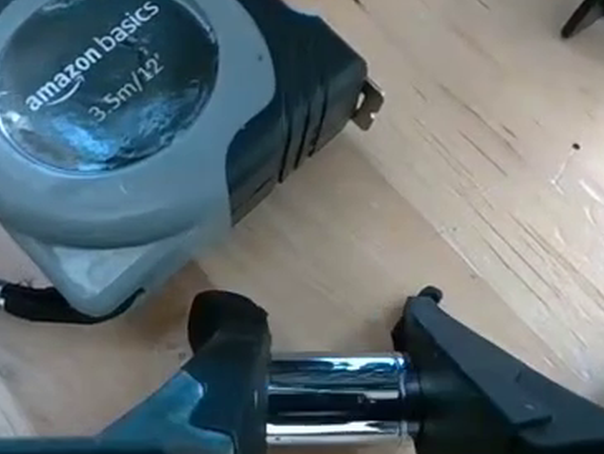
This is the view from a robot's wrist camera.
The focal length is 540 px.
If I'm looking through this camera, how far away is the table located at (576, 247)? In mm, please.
102mm
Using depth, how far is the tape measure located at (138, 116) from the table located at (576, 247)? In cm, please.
8.2cm
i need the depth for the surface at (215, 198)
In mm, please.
78mm
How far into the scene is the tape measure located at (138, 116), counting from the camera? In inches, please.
2.8in
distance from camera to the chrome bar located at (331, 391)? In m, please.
0.087m
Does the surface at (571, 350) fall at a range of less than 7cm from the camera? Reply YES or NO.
NO
